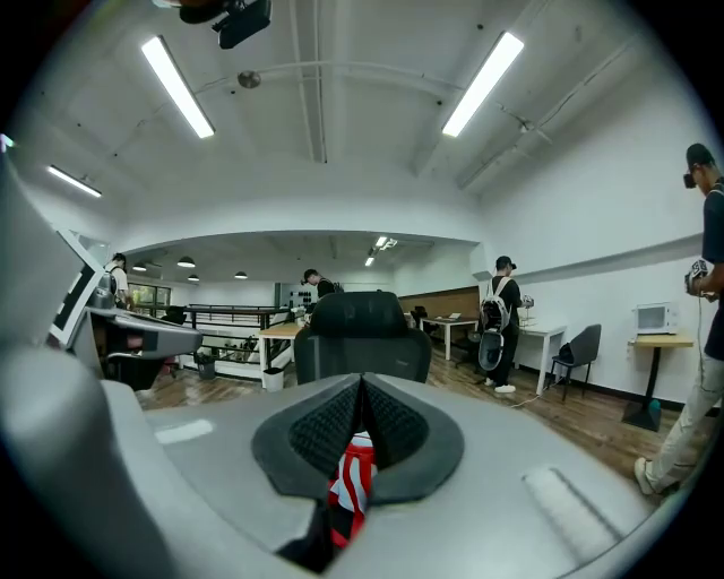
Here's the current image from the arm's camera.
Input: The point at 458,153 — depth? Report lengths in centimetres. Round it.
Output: 200 centimetres
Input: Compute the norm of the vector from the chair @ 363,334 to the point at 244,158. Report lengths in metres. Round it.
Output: 3.58 metres
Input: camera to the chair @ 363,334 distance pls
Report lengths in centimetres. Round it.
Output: 63 centimetres
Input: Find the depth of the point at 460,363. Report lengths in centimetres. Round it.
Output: 261 centimetres
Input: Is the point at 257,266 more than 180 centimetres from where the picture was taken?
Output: yes
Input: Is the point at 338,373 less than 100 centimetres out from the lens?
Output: yes
